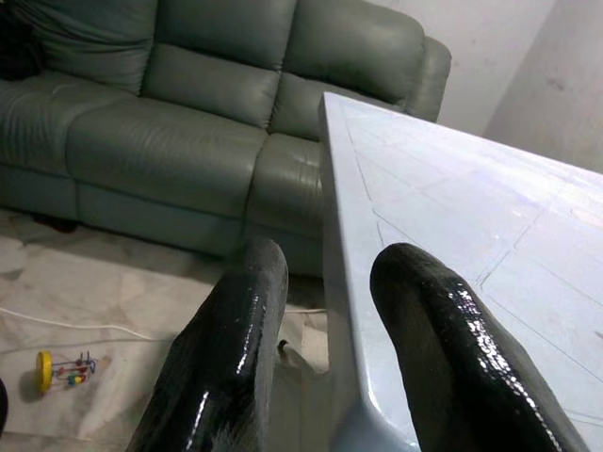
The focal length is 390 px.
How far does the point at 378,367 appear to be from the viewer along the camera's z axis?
0.179 meters

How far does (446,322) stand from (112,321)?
110.2cm

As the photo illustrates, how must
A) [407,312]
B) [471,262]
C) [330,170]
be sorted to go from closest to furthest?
[407,312] → [471,262] → [330,170]

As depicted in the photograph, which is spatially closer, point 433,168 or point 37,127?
point 433,168

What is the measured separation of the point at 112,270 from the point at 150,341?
0.937 feet

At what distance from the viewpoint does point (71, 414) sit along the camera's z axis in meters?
0.811

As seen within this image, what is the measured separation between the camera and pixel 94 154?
40.25 inches

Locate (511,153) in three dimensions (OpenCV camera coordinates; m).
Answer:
(0.433, -0.157, 0.802)

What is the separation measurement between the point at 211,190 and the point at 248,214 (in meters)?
0.124

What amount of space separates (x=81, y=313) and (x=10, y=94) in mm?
620

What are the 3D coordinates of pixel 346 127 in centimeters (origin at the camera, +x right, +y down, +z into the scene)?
(6.4, -15.8, 60.1)

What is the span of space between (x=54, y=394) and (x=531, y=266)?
37.59 inches

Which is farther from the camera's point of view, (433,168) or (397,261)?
(433,168)

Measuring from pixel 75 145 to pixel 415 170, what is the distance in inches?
36.45

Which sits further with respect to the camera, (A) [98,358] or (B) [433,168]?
(A) [98,358]

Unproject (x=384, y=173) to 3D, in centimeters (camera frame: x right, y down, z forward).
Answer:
(9.5, -6.5, 45.9)

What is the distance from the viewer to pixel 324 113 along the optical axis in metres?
0.647

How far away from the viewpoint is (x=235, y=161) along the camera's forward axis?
1.079m

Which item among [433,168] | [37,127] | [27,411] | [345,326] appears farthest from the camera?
[37,127]

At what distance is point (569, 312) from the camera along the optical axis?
29.3 cm

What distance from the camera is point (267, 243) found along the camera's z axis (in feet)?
0.317

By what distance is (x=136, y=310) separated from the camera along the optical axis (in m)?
1.053

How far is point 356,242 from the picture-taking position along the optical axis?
29.0cm
